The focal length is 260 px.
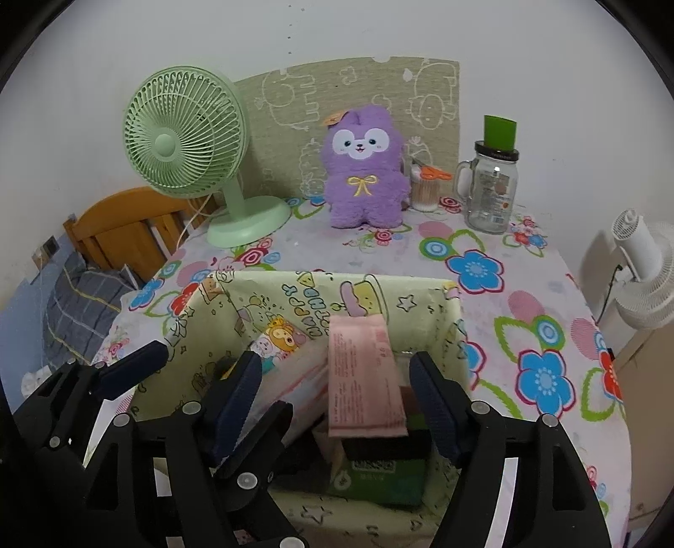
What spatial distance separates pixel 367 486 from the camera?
4.18 inches

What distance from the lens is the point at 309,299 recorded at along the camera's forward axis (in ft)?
0.631

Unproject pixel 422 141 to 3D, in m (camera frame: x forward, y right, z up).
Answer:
(0.410, 0.163, 0.277)

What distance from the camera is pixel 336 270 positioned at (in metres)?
0.339

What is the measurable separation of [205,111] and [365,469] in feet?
1.248

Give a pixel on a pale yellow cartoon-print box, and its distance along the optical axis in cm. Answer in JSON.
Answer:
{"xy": [421, 304], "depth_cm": 17.5}

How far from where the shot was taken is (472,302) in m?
0.267

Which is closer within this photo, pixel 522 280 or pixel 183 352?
pixel 183 352

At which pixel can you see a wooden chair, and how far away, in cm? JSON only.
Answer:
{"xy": [122, 228], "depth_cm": 64.1}

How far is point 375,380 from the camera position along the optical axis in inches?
5.27

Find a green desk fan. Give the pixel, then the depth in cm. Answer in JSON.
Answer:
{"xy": [190, 139], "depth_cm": 25.6}

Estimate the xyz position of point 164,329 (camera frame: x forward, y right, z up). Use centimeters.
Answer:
(29.4, -23.2, -5.5)

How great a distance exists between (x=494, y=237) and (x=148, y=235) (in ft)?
2.990

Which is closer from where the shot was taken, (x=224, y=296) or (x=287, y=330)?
(x=287, y=330)

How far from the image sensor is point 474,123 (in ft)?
1.173

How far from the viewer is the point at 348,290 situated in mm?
181

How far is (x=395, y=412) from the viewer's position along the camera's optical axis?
0.390 feet

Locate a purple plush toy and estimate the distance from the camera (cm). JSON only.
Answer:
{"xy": [365, 169], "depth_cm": 36.0}

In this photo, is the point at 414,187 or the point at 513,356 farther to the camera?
the point at 414,187

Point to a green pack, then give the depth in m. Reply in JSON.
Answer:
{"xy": [379, 476], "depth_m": 0.109}

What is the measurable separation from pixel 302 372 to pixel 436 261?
0.820ft

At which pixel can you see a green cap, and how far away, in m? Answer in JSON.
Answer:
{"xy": [500, 133], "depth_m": 0.261}

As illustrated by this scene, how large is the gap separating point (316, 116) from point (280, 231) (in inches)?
9.22
